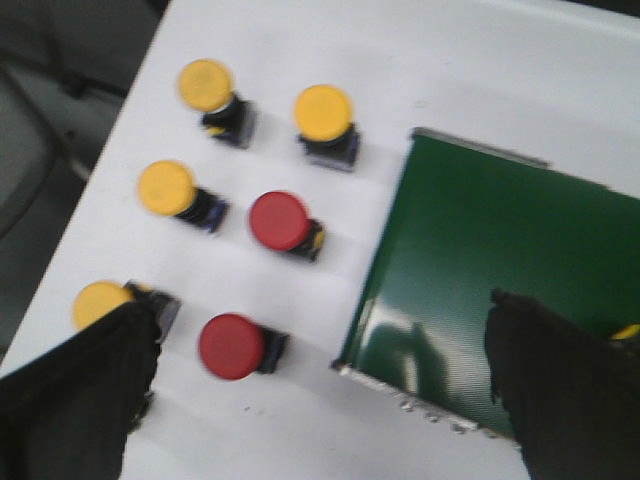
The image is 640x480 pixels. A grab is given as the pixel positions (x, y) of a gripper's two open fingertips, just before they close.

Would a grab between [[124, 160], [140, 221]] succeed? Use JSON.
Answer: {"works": false, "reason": "slips"}

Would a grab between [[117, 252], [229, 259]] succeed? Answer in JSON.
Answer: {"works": false, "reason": "misses"}

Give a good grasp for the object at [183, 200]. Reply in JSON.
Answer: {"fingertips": [[158, 235], [208, 165]]}

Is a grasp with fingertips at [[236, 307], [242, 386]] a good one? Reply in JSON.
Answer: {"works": true}

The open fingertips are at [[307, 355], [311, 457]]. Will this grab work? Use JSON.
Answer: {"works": false, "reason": "misses"}

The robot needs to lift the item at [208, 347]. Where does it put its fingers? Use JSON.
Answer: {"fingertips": [[242, 299], [245, 394]]}

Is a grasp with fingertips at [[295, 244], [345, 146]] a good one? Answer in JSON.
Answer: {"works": false, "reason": "finger_hits_object"}

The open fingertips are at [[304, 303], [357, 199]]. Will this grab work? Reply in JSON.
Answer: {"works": false, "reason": "slips"}

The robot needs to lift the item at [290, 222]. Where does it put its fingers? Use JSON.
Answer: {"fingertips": [[255, 260], [319, 199]]}

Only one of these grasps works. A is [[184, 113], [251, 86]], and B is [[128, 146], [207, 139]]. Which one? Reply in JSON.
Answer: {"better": "A", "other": "finger_hits_object"}

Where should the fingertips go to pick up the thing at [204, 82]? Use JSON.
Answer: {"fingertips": [[180, 107], [258, 103]]}

